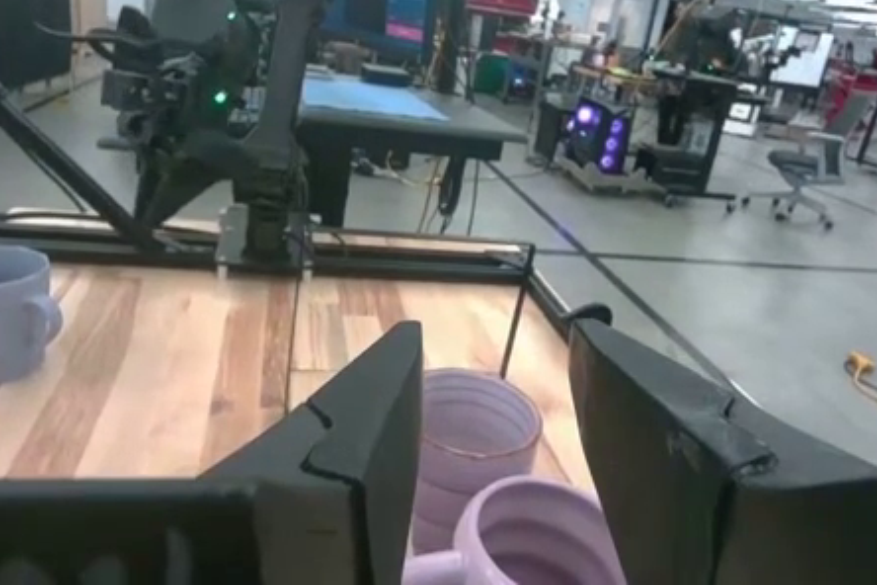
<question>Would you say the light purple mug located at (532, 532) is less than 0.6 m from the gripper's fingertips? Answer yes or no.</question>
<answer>Yes.</answer>
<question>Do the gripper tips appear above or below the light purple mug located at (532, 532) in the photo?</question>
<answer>Above.</answer>
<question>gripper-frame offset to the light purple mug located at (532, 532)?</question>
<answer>Right 0.038 m, then down 0.196 m, then forward 0.150 m.</answer>
